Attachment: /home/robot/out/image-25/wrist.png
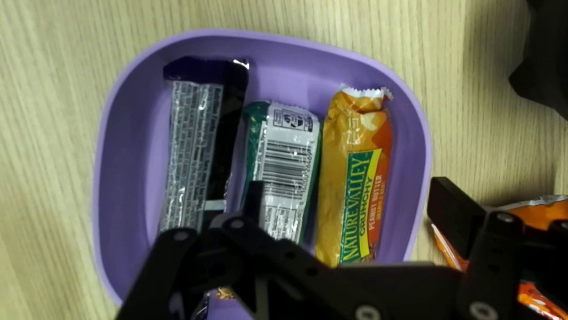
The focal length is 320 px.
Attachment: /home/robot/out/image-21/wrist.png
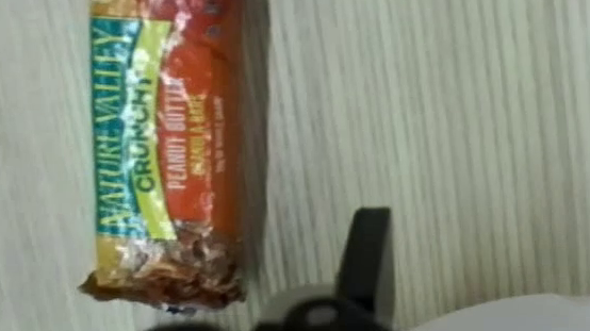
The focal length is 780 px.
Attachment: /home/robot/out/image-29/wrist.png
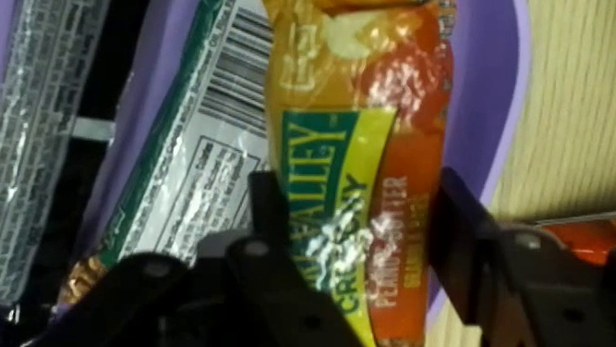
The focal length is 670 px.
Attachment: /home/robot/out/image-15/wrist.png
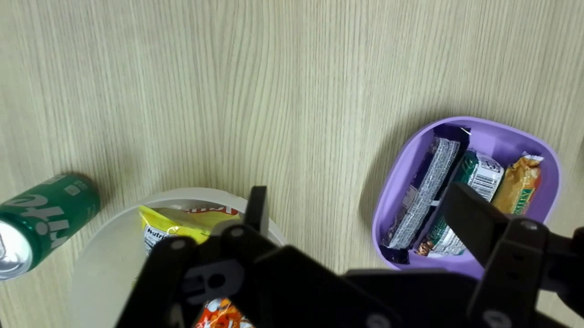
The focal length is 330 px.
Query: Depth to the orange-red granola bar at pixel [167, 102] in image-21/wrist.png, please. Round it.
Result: I'd estimate 24 centimeters.
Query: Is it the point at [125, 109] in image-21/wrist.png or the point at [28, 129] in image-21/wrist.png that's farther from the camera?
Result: The point at [28, 129] in image-21/wrist.png is further away.
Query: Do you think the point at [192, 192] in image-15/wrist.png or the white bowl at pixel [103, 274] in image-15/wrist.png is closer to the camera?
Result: The point at [192, 192] in image-15/wrist.png is nearer.
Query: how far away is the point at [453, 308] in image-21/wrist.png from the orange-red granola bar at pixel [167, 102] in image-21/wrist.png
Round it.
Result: Close to 12 centimeters.
